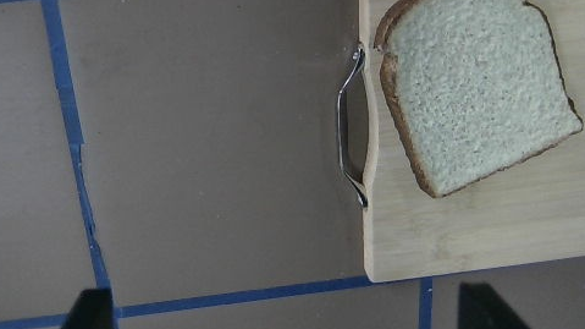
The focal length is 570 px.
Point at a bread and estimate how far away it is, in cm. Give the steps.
Position in the image: (472, 77)
Edge pixels: (388, 106), (553, 40)
Size in pixels = sqrt((553 - 388)**2 + (106 - 40)**2) = 178 px
Real size ~ 10.5 cm
Distance = focal length * real size / size in pixels = 570 * 10.5 / 178 = 33.6 cm
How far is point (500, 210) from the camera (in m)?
0.395
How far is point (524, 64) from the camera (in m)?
0.346
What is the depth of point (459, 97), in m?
0.352
